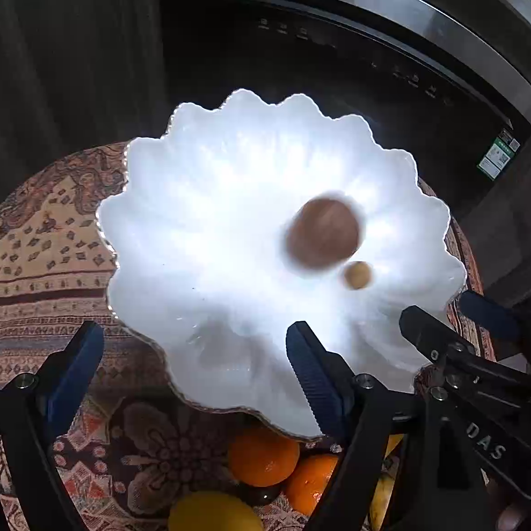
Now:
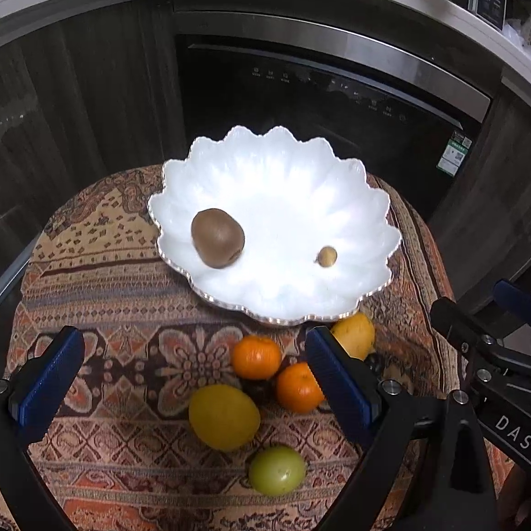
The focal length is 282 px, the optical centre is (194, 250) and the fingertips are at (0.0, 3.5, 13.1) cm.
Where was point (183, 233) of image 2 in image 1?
[153, 253]
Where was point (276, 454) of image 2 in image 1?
out of view
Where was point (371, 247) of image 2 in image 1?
[422, 277]
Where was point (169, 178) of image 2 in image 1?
[135, 167]
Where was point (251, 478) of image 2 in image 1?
out of view
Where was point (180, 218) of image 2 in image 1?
[150, 229]
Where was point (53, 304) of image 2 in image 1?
out of view
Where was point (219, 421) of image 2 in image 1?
out of view
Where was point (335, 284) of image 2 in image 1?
[373, 333]
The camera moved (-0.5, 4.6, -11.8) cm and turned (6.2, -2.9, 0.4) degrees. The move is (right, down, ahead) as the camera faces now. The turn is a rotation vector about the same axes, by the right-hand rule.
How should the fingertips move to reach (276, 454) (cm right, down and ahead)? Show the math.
Match in image 1: out of view, so can't triangulate
Depth ≈ 17.5 cm
Right of the camera ≈ 6.6 cm
Down from the camera ≈ 16.4 cm
From the fingertips = (right, down, depth) - fingertips = (6.6, 16.4, 17.5) - (0.0, 3.5, 13.1) = (6.6, 12.9, 4.4) cm
Would closing now pinch that exact spot? no
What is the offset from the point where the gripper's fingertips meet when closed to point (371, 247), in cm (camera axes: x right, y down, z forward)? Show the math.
Match in image 1: (422, 277)
Lens distortion: too large to triangulate
Depth ≈ 28.2 cm
Right of the camera ≈ 20.6 cm
Down from the camera ≈ -0.3 cm
From the fingertips = (right, down, depth) - fingertips = (20.6, -0.3, 28.2) - (0.0, 3.5, 13.1) = (20.6, -3.8, 15.1) cm
Would closing now pinch that exact spot? no
